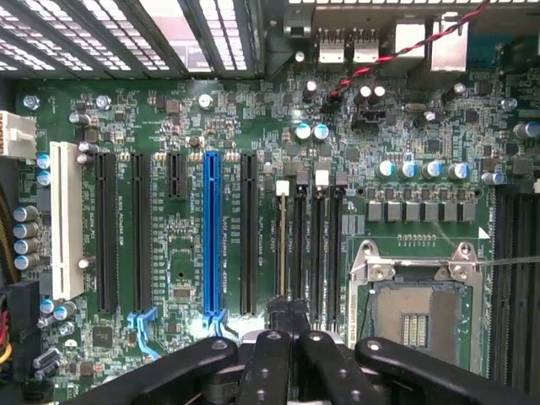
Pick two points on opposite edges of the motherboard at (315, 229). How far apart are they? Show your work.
True size ~ 26.5 cm
Edges: (39, 241), (494, 222)
Apparent size = sqrt((494 - 39)**2 + (241 - 222)**2) = 455 px
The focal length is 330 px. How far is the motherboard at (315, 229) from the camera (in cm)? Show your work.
Distance from the camera = focal length * true size / apparent size = 330 * 26.5 / 455 = 19.2 cm
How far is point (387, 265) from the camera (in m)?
0.187
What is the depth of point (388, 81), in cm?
18.7
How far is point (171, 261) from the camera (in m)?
0.193
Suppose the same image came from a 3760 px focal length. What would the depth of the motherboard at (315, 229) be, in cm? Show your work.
Distance from the camera = focal length * true size / apparent size = 3760 * 26.5 / 455 = 219.0 cm
